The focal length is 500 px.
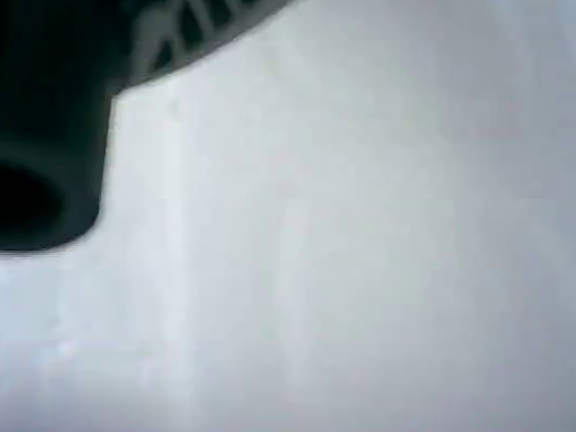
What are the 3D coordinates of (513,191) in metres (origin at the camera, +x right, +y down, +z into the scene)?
(0.079, -0.008, 0.179)

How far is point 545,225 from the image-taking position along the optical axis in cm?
18.6

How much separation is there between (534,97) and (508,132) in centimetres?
1.3

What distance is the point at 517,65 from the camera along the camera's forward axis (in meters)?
0.159

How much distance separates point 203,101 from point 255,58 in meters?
0.023

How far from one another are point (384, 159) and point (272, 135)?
0.040 m

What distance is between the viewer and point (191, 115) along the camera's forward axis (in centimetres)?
17.0

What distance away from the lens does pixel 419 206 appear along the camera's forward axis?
0.184 metres

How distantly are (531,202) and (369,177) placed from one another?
5.8 centimetres

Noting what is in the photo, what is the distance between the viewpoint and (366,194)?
182 millimetres

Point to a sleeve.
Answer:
(8, 179)

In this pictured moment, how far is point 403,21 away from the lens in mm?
154

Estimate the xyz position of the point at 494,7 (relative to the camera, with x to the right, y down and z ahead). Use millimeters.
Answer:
(61, -62, 151)

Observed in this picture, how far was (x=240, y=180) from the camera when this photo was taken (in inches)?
7.13

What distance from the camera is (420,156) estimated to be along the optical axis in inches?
6.88
